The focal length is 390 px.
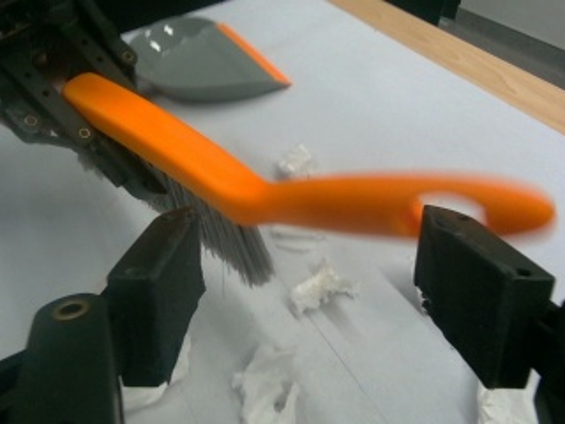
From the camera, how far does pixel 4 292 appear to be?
28.0 centimetres

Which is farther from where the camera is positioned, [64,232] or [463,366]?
[64,232]

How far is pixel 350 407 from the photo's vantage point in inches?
8.77

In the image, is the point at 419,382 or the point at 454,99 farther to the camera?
the point at 454,99

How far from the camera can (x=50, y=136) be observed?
0.175m

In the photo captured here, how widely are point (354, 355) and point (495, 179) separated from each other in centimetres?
20.0

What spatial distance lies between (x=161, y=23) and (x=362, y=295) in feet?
1.431

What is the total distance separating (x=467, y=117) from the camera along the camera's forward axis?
381 mm

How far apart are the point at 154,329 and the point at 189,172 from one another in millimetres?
99

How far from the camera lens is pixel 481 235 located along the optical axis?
0.268 feet

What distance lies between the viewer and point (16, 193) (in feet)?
1.123

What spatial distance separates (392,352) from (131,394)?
0.163 meters

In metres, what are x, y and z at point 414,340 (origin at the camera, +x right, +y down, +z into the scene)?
(0.084, 0.082, 0.246)

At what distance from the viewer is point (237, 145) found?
37.0 cm

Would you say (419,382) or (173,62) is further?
(173,62)

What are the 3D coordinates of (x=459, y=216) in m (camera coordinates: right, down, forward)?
(0.042, 0.001, 0.092)

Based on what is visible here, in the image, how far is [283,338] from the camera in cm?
25.0
